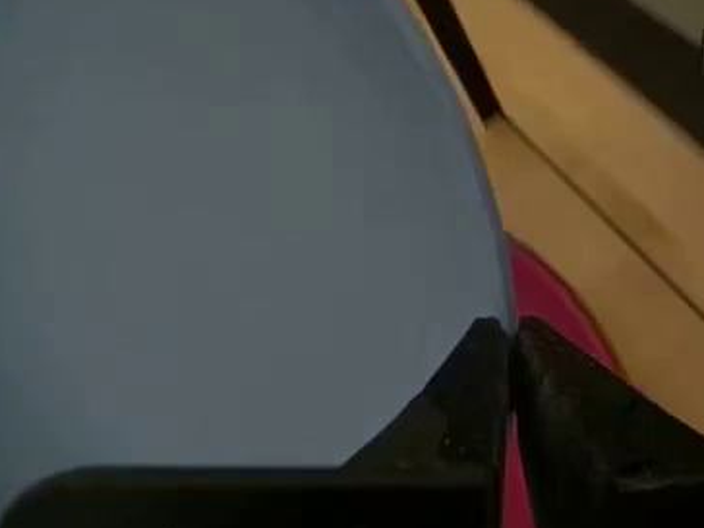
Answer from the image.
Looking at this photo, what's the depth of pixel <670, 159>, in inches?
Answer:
10.6 inches
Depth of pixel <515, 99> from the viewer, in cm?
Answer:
32.3 centimeters
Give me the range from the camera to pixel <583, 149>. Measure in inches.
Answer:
11.5 inches
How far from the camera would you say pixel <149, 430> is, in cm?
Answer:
17.6 centimeters
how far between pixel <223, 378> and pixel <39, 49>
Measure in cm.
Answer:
8.5 centimeters
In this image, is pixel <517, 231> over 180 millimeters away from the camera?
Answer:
yes
